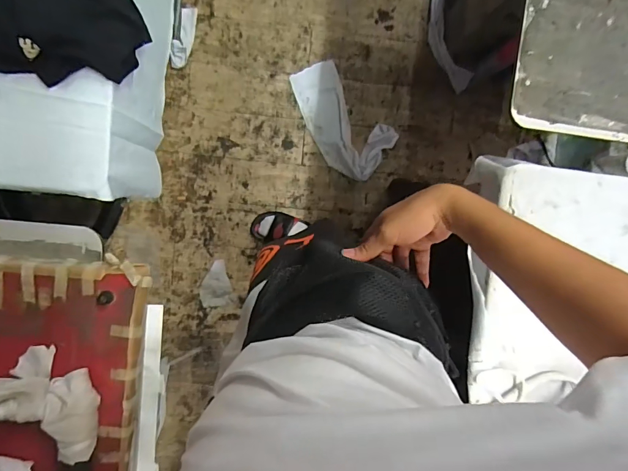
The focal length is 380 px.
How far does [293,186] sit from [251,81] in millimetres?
380

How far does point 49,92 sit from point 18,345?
0.353 metres

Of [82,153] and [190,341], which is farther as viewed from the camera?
[190,341]

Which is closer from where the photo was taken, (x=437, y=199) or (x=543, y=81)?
(x=437, y=199)

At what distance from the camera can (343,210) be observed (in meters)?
1.325

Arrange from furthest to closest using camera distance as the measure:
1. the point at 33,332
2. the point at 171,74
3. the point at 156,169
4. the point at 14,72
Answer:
the point at 171,74
the point at 156,169
the point at 14,72
the point at 33,332

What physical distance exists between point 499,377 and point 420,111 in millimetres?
1050

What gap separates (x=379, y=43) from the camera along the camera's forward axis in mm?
1319

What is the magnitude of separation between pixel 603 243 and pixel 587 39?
0.302 metres

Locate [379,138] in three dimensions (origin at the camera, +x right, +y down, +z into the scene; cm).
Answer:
(22.1, -32.9, 130.0)

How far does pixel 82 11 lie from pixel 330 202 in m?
0.913

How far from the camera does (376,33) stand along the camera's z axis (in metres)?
1.312

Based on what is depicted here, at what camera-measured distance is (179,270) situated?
4.307 ft

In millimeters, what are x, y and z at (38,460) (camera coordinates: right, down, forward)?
(-287, 235, 400)

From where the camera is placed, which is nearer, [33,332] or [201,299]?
[33,332]

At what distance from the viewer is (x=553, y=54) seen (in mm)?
553

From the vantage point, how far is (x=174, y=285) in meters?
1.314

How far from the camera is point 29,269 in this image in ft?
1.264

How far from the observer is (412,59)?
1336 mm

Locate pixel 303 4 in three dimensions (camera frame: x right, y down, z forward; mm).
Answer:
(-34, -769, 1277)

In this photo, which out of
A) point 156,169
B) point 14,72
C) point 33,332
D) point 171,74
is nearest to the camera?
point 33,332

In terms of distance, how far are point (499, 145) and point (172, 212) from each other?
45.80 inches

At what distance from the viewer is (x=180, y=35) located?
1.251m
